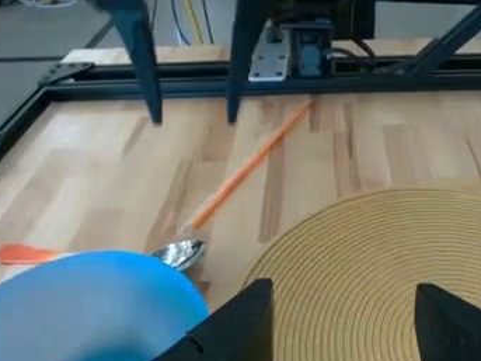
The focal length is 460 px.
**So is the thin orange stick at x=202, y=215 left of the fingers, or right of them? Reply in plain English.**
In this image, the thin orange stick at x=202, y=215 sits on the gripper's left.

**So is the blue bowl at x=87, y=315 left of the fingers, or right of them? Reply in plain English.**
In this image, the blue bowl at x=87, y=315 sits on the gripper's left.

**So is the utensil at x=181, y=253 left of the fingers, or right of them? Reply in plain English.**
In this image, the utensil at x=181, y=253 sits on the gripper's left.

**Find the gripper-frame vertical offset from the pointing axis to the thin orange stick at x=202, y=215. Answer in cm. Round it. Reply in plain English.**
The up/down move of the end effector in its own frame that lines it up with the thin orange stick at x=202, y=215 is 9 centimetres down.

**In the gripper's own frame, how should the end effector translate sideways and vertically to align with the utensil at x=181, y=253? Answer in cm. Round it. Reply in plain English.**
To line the gripper up with the utensil at x=181, y=253 in its own frame, it should move 12 centimetres left and 10 centimetres down.

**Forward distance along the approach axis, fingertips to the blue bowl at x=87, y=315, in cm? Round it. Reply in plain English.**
For the fingertips to be even with the blue bowl at x=87, y=315, the arm must advance 19 centimetres.

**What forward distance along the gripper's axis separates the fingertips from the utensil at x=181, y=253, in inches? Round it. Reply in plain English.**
For the fingertips to be even with the utensil at x=181, y=253, the arm must advance 10 inches.

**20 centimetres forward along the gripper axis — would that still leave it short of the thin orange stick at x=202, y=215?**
yes

